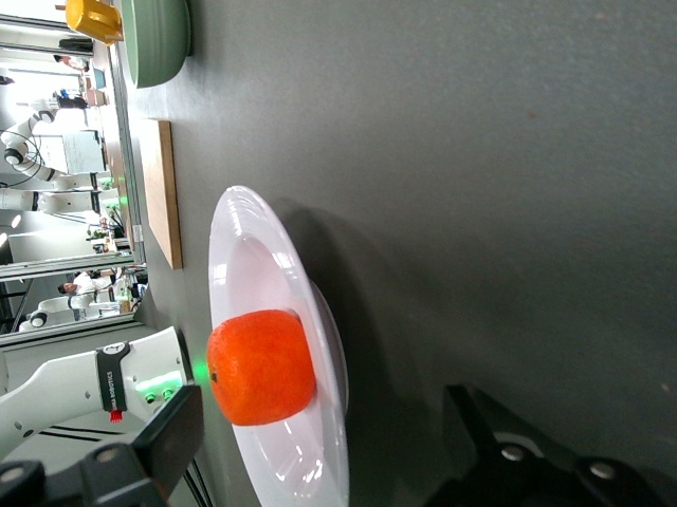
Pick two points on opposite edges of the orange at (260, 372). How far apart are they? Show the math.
True size ~ 6.0 cm
Opposite edges: (246, 314), (273, 421)
Apparent size = sqrt((273 - 246)**2 + (421 - 314)**2) = 110 px
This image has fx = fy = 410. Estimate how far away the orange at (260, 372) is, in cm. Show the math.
Distance from the camera = focal length * true size / apparent size = 410 * 6.0 / 110 = 22.4 cm
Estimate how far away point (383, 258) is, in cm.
18.1
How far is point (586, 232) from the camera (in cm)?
10.3
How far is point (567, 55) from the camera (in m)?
0.102
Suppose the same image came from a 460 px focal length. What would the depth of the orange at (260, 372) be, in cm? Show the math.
Distance from the camera = focal length * true size / apparent size = 460 * 6.0 / 110 = 25.1 cm
